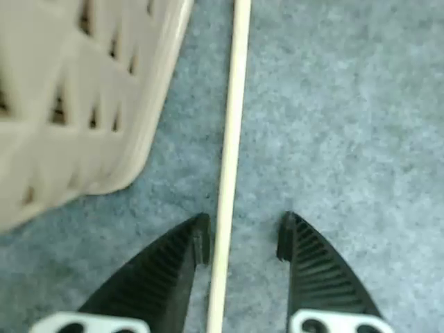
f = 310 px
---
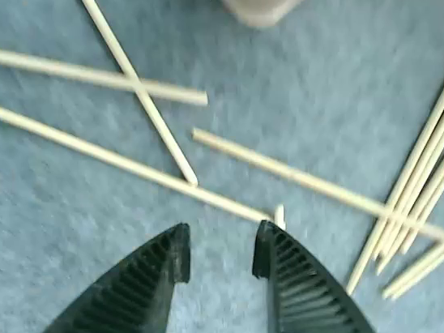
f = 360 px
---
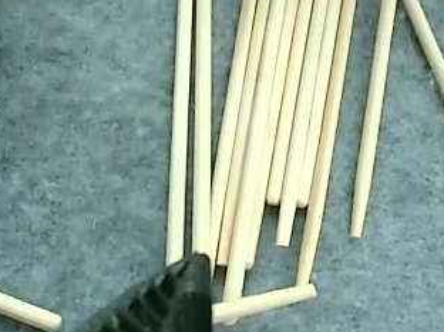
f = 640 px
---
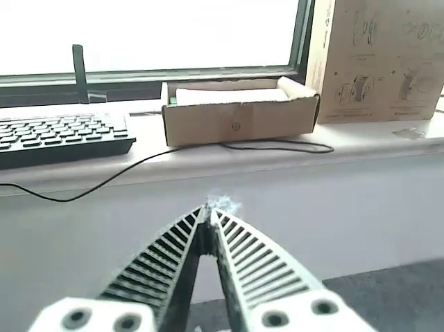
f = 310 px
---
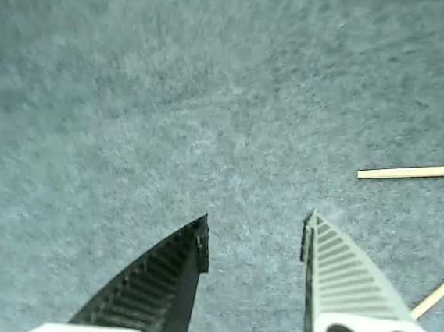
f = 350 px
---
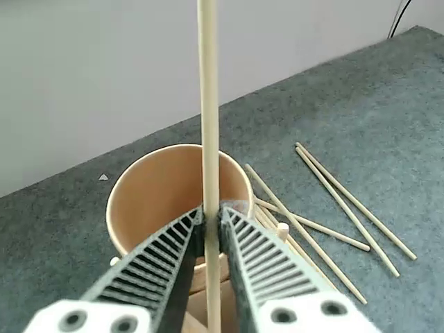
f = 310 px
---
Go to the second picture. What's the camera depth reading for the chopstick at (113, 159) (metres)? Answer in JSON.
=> {"result_m": 0.213}
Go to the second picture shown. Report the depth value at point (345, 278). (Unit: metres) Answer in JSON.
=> {"result_m": 0.256}
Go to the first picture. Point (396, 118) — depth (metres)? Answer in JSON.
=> {"result_m": 0.111}
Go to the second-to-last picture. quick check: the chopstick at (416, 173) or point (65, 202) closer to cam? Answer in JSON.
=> {"result": "chopstick at (416, 173)"}
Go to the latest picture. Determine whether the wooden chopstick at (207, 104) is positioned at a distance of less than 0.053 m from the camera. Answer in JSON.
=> {"result": false}
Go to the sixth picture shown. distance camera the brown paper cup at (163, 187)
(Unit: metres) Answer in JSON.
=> {"result_m": 0.213}
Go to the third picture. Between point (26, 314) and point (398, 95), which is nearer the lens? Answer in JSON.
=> {"result": "point (26, 314)"}
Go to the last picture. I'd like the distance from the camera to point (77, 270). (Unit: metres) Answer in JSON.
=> {"result_m": 0.336}
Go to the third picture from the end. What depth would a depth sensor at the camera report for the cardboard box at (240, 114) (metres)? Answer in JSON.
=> {"result_m": 0.367}
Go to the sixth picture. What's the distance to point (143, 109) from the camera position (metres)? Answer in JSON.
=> {"result_m": 0.443}
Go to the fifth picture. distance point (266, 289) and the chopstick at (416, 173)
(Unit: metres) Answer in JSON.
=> {"result_m": 0.125}
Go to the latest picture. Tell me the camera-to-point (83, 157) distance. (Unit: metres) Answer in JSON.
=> {"result_m": 0.443}
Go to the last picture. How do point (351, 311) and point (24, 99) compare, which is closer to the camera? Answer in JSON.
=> {"result": "point (351, 311)"}
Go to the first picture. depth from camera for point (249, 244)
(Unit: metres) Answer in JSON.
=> {"result_m": 0.114}
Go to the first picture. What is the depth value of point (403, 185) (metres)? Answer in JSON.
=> {"result_m": 0.114}
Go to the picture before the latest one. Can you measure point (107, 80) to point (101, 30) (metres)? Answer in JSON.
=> {"result_m": 0.029}
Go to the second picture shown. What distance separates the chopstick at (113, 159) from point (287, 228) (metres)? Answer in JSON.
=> {"result_m": 0.120}
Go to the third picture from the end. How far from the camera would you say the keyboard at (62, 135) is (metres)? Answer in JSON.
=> {"result_m": 0.343}
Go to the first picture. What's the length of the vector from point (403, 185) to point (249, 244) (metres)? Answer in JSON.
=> {"result_m": 0.060}
